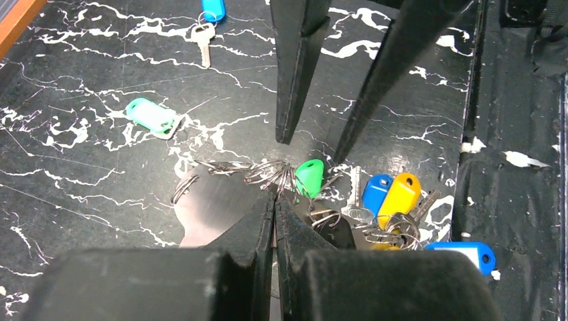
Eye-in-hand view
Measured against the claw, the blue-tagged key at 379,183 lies right.
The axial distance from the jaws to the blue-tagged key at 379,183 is 4.4 cm.
